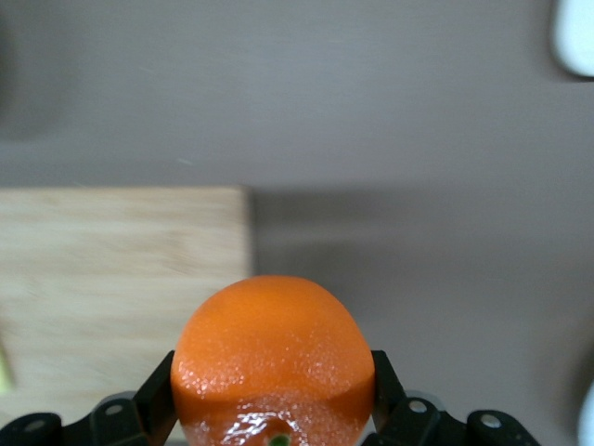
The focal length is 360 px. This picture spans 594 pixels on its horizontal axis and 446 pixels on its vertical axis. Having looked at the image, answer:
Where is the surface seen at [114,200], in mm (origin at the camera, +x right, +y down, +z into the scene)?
(-146, -21, 283)

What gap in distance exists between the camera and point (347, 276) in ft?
1.011

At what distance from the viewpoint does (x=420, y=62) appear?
0.877 feet

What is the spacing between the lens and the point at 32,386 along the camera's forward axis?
32.4 centimetres

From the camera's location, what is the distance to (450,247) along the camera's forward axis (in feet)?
0.989

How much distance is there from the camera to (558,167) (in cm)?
28.5

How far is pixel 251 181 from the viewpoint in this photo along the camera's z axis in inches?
11.41

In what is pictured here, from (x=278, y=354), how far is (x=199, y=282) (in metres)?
0.194

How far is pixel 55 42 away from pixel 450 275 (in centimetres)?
36.2

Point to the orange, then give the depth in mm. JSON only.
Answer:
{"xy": [273, 358], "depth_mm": 119}

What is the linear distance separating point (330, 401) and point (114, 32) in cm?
28.9

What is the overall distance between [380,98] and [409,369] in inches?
9.39

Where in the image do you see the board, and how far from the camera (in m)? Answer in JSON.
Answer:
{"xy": [110, 270], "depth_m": 0.296}

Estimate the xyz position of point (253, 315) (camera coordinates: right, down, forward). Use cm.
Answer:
(-1.6, 3.2, 12.9)

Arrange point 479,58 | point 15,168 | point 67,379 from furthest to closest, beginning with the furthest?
point 67,379
point 15,168
point 479,58

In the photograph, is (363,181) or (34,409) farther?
(34,409)

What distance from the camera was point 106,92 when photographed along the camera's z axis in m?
0.274

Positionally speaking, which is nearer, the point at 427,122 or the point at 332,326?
the point at 332,326

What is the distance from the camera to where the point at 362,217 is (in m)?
0.296
